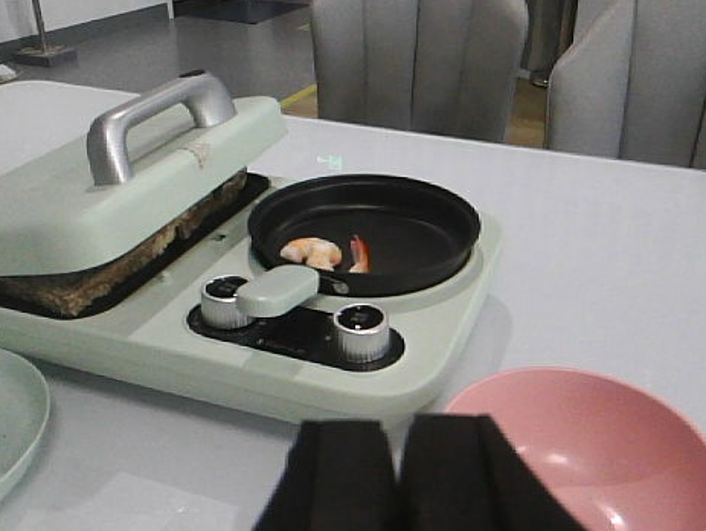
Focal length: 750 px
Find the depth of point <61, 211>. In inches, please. That's 16.8 in.
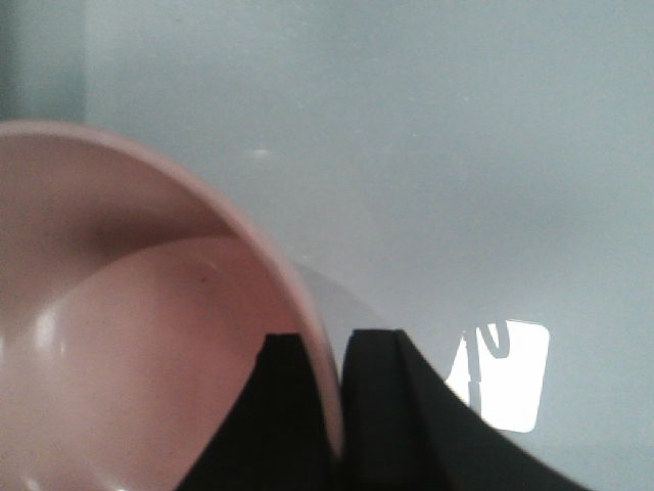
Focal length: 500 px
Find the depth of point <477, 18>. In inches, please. That's 6.3 in.
